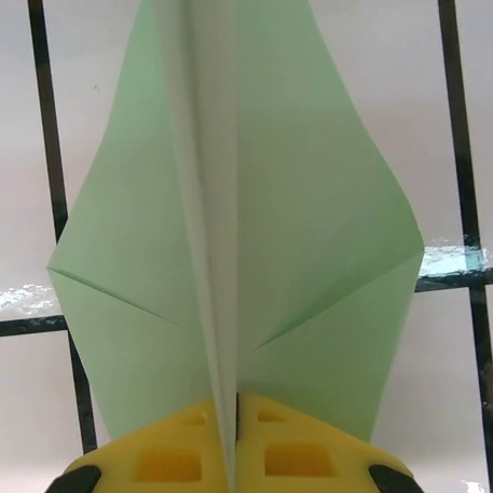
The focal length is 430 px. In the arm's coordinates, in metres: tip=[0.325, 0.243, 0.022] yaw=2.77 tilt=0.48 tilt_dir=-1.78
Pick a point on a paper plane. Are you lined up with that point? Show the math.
Paper plane: at (310, 216)
Going straight down, the gripper lands at: (236, 401)
Gap right in the image ~ 0.018 m
Gap up in the image ~ 0.045 m
Image right, in the arm's axes = (cos(yaw), sin(yaw)) = (cos(2.77), sin(2.77)) = (-0.932, 0.363)
Image up, in the arm's axes = (-sin(yaw), cos(yaw)) = (-0.363, -0.932)
Move = gap right * image right + gap up * image up = 0.018 * (-0.932, 0.363) + 0.045 * (-0.363, -0.932) = (-0.033, -0.035) m
New position = tip + move = (0.325, 0.243) + (-0.033, -0.035) = (0.292, 0.208) m
Length of the move = sqrt((-0.033)**2 + (-0.035)**2) = 0.048 m
Lined up (within 0.02 m)? 0.048 >= 0.02, so no
